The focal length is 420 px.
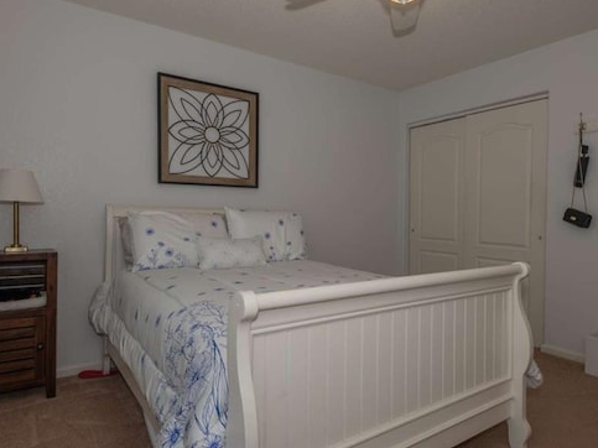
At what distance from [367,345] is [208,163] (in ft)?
7.24

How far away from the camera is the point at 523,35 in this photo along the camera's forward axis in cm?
286

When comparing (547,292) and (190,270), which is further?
(547,292)

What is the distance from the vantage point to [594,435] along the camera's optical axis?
1.87m

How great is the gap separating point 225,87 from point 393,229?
217cm

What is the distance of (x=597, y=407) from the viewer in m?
2.14

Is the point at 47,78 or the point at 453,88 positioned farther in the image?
the point at 453,88

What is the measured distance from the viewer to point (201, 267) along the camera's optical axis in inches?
98.8

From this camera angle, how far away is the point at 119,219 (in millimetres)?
2818

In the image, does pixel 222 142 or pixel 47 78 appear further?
pixel 222 142

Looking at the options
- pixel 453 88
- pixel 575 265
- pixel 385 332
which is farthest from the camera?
pixel 453 88

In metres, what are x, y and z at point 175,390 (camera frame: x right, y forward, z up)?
(-0.40, 1.42, -0.55)

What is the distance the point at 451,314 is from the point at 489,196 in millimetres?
2231

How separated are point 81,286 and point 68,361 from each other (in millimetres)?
478

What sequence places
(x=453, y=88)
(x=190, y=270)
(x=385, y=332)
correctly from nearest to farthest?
(x=385, y=332), (x=190, y=270), (x=453, y=88)

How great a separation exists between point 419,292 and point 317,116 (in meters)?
2.58

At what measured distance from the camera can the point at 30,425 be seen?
213cm

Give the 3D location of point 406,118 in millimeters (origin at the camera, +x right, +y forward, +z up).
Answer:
(1109, 4237, 1085)

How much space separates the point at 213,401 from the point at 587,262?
9.15ft

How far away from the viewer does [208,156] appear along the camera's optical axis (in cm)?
319

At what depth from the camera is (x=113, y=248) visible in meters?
2.79

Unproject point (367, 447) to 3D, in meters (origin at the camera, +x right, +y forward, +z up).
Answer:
(0.22, 1.34, -0.73)

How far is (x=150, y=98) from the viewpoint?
297 cm
